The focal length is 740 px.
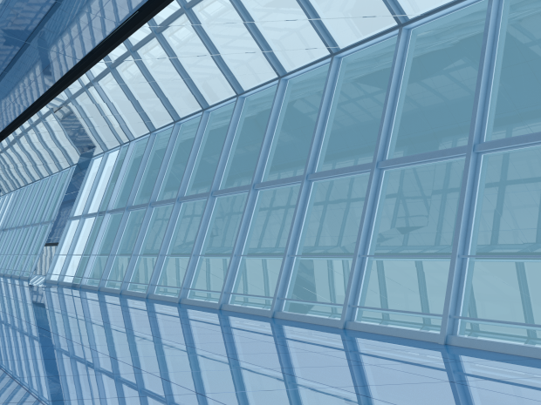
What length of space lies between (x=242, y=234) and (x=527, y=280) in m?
39.4

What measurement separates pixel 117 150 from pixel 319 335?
1606 cm

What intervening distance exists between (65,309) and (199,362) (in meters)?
6.87

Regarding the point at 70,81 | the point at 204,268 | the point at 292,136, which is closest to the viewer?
the point at 70,81

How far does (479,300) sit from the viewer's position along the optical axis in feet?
158

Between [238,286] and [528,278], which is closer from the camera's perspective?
[238,286]

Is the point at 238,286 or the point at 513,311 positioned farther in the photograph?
the point at 513,311

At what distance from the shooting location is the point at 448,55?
4999cm

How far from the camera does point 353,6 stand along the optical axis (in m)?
9.75

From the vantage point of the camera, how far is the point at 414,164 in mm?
10620

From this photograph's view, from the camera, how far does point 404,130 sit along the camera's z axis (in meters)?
46.7

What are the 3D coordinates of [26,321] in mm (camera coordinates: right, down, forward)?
(-3216, 1525, 10259)

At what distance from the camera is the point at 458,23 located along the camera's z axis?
5096 cm

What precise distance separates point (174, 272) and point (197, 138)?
17.4 metres

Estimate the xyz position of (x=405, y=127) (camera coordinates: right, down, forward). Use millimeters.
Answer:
(8331, -4659, 46723)

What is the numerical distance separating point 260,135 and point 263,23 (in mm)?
30159

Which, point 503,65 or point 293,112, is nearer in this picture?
point 293,112

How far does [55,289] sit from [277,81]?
9.67 meters

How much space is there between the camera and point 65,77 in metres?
12.2

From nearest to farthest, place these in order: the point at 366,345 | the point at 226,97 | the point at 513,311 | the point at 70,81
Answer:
the point at 366,345 < the point at 70,81 < the point at 226,97 < the point at 513,311

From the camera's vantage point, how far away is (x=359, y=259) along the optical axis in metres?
11.0

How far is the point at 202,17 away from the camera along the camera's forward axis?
8964 millimetres

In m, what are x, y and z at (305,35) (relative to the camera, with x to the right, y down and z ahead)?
(0.56, -2.53, 11.20)
